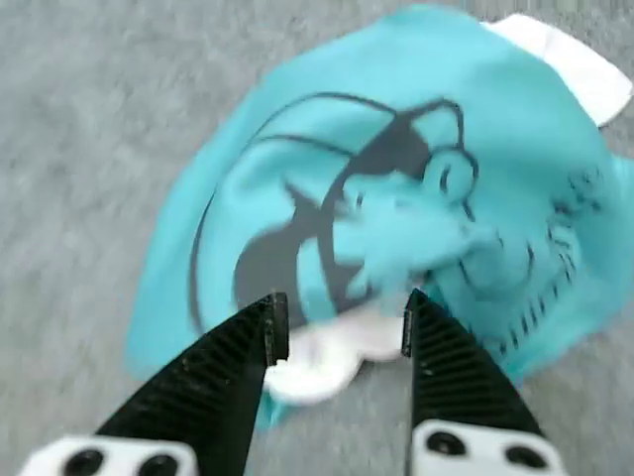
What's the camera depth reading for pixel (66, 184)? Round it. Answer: 21 cm
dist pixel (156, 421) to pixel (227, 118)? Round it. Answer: 16 cm
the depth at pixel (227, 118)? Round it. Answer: 21 cm
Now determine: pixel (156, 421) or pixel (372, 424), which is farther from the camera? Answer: Pixel (372, 424)
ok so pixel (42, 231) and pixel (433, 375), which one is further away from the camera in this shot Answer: Pixel (42, 231)
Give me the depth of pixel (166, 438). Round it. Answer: 8 cm
